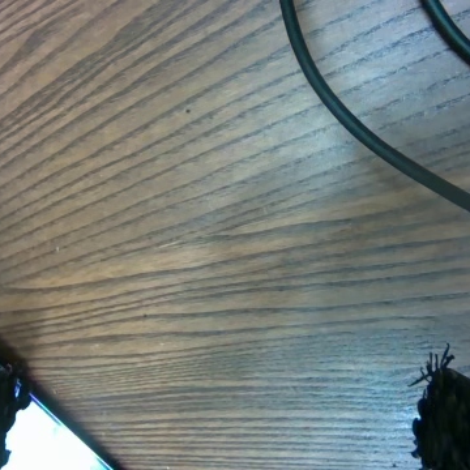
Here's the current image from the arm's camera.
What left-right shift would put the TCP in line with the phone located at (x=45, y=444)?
Around 105 mm left.
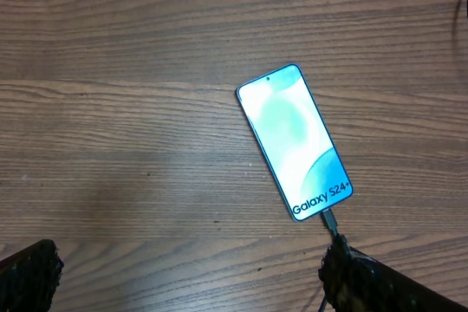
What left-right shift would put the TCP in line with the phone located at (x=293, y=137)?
Around 103 mm right.
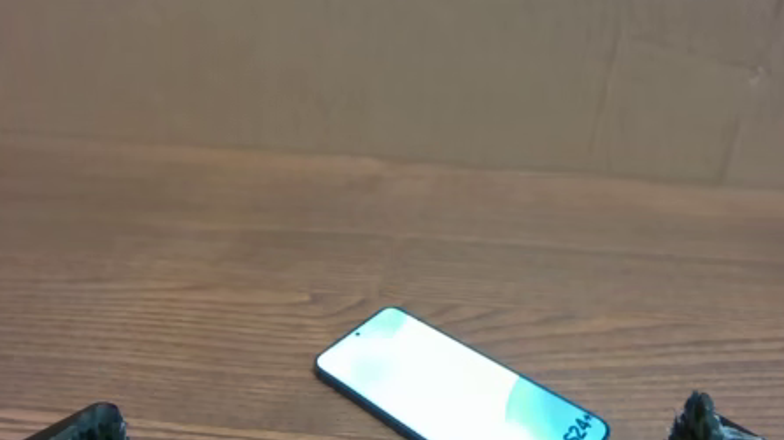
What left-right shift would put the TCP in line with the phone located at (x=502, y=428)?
Around 49 mm right.
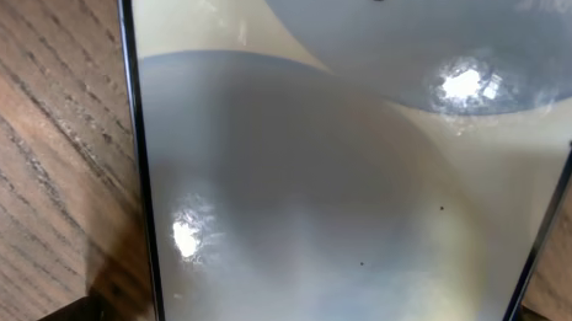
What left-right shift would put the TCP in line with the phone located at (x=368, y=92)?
Around 13 mm right.
